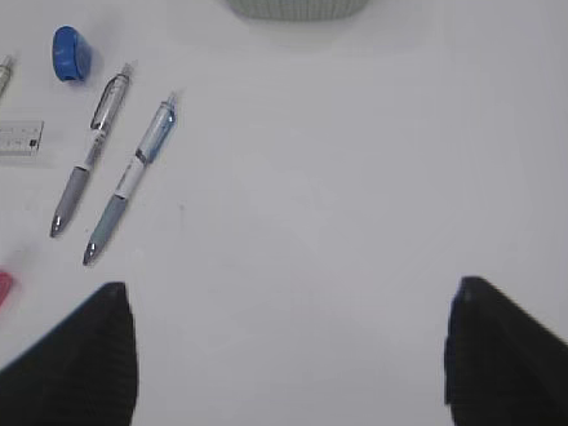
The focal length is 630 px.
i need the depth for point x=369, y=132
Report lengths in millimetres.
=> About 498 millimetres.
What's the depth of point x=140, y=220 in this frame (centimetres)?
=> About 48.9 centimetres.
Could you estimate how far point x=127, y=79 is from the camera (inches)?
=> About 20.2 inches.
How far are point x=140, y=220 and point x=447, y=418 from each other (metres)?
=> About 0.263 metres.
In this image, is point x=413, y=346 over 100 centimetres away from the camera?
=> No.
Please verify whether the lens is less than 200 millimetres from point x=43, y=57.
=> No.
